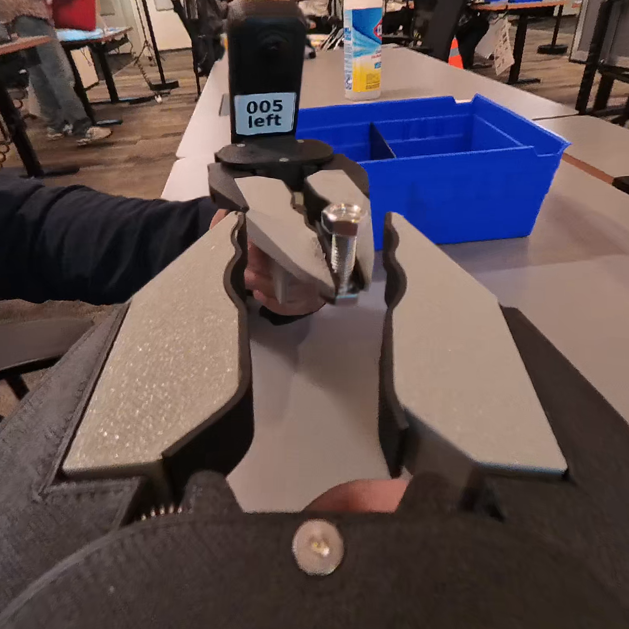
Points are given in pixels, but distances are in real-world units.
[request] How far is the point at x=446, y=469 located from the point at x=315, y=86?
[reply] My estimate is 122.6 cm.
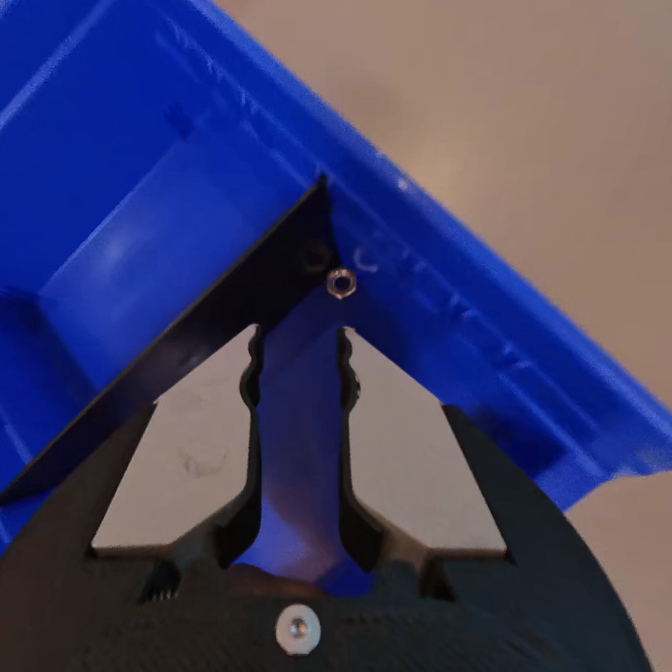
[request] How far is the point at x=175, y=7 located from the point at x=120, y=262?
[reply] My estimate is 14.2 cm.
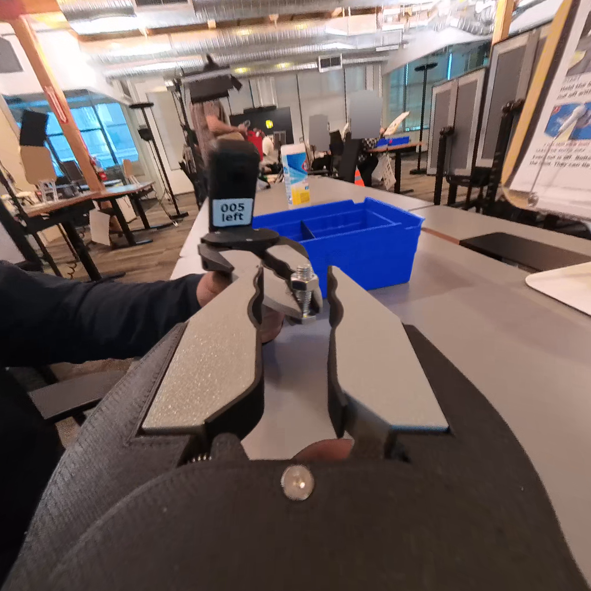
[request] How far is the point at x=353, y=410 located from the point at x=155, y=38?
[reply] My estimate is 645.7 cm.
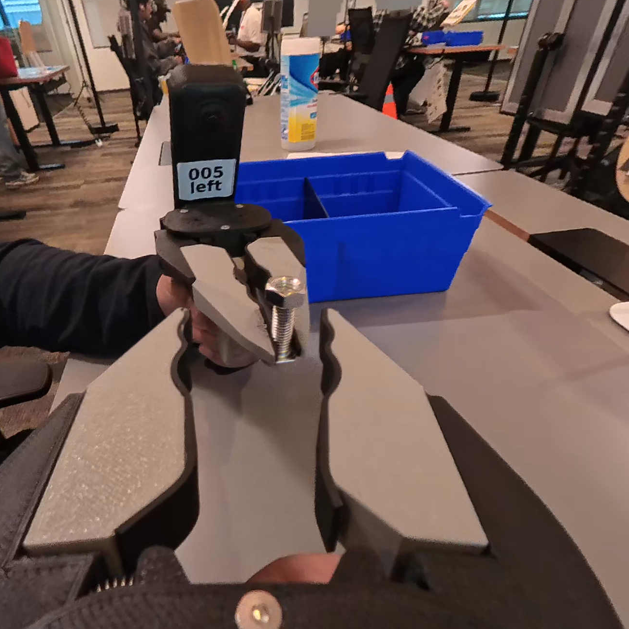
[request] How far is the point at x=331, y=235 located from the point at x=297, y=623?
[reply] My estimate is 36.3 cm.
